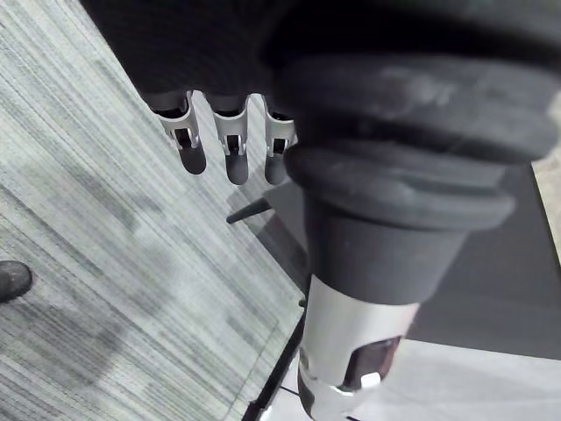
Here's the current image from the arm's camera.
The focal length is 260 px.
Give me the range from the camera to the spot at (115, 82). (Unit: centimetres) 60
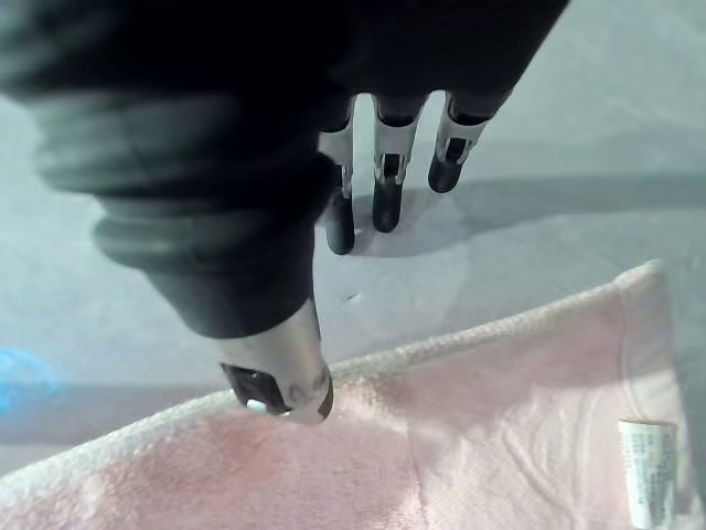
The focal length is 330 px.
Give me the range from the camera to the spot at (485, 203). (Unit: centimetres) 17
